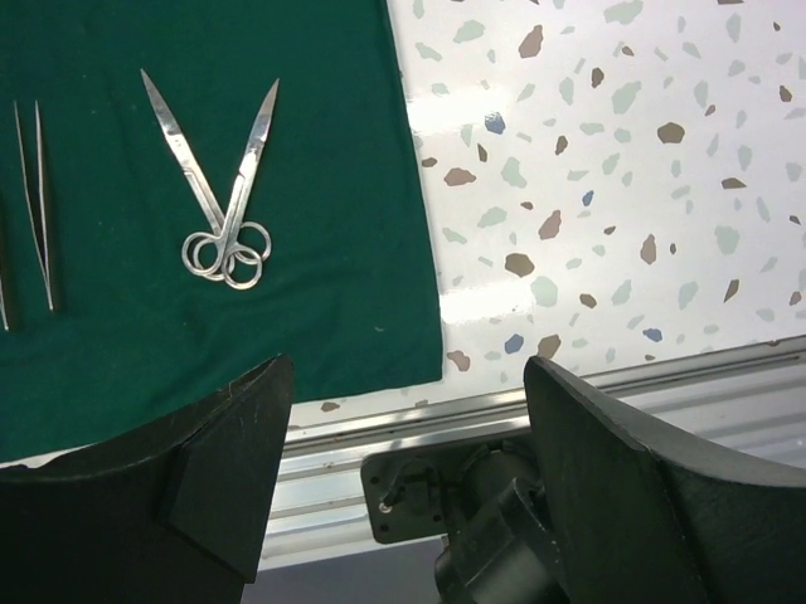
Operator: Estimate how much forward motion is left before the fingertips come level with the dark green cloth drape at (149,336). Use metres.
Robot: About 0.120 m along the axis.
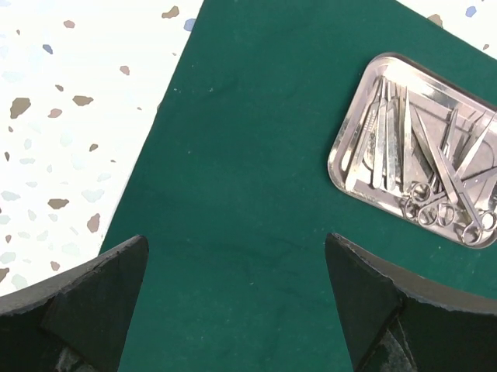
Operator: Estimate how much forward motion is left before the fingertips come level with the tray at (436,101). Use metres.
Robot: About 0.233 m along the axis.
